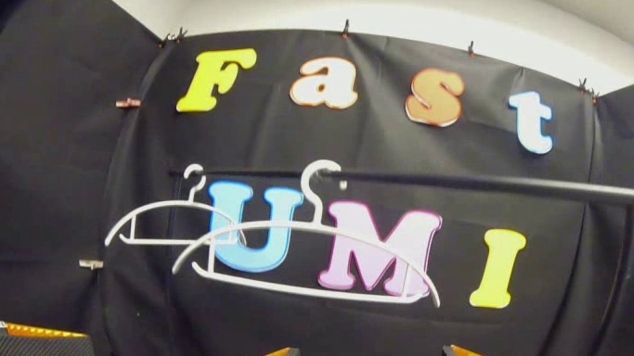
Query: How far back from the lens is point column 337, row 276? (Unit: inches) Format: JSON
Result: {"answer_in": 31.8}
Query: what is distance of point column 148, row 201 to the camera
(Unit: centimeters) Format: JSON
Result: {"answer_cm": 98.2}
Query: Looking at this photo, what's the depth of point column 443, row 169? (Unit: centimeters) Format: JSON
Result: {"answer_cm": 84.9}
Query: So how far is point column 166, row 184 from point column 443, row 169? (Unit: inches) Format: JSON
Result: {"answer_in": 37.3}
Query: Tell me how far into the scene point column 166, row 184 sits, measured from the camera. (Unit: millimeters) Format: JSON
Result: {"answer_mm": 995}
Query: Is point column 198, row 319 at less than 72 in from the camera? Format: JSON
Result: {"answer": true}
